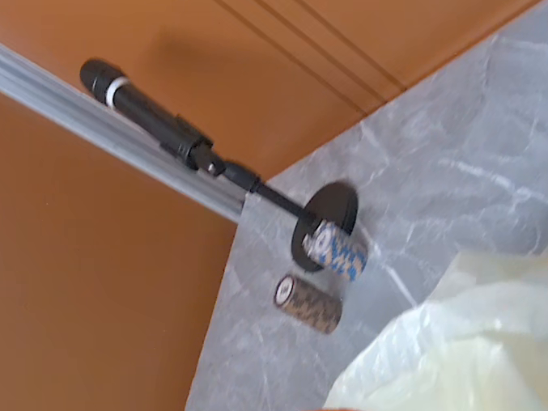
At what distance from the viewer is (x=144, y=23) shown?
0.741 metres

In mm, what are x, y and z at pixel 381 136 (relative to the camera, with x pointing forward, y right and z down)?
(682, 134, -78)

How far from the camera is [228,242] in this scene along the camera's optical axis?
986 mm

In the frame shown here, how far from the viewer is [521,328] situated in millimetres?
192

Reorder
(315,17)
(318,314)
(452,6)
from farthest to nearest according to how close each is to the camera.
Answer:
(315,17), (452,6), (318,314)

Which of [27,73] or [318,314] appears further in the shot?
[27,73]

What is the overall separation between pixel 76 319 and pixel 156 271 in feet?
0.482

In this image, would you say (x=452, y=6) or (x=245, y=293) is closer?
(x=452, y=6)

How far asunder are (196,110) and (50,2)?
9.31 inches

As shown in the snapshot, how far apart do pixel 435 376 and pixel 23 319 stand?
690mm

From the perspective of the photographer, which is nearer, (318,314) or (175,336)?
(318,314)

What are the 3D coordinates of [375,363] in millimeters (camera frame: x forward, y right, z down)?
(256, 49, 72)

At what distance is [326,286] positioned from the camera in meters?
0.638

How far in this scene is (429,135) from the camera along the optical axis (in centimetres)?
59.8

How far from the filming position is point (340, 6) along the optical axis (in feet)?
2.122

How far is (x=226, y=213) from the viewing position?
3.314 feet

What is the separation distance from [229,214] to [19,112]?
1.233 feet

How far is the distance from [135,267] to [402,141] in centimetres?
47.3

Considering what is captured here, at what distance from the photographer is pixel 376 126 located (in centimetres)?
70.2

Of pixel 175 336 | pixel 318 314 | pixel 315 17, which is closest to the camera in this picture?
pixel 318 314

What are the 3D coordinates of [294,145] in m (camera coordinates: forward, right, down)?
(0.870, 0.033, -0.086)

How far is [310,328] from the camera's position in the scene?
62.6 cm

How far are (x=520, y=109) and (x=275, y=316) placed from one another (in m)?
0.373
